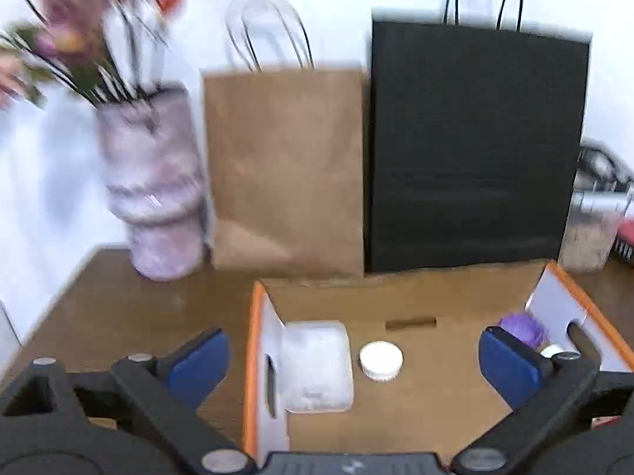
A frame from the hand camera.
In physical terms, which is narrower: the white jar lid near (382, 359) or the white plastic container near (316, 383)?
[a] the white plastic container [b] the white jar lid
[b]
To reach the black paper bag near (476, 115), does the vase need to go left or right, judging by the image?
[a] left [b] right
[b]
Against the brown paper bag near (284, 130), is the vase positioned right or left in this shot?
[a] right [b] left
[b]
